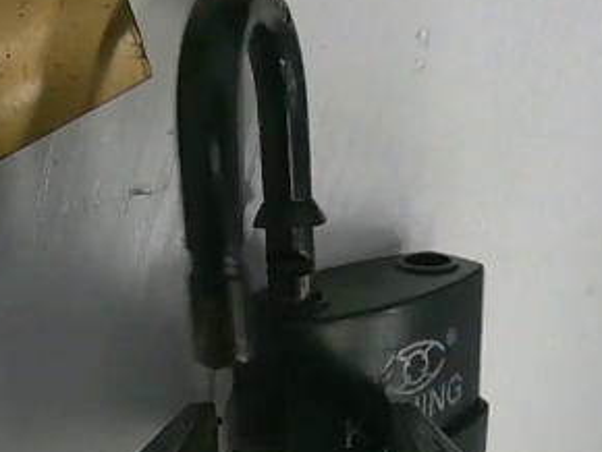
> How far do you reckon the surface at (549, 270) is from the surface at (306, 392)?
10.4 centimeters.
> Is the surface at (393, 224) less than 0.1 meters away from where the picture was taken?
Nope.
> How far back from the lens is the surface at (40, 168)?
12.2 centimeters.
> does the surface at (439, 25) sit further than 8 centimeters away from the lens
Yep.
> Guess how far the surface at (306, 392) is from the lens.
13.7 centimeters.
